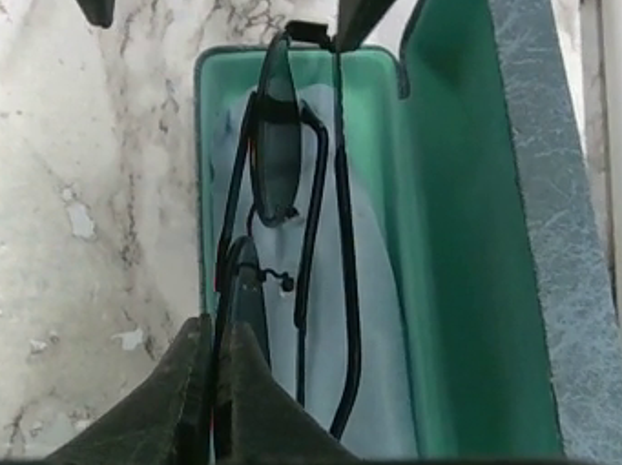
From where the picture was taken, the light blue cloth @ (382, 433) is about 195 millimeters away.
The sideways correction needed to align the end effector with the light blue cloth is 41 millimeters right.
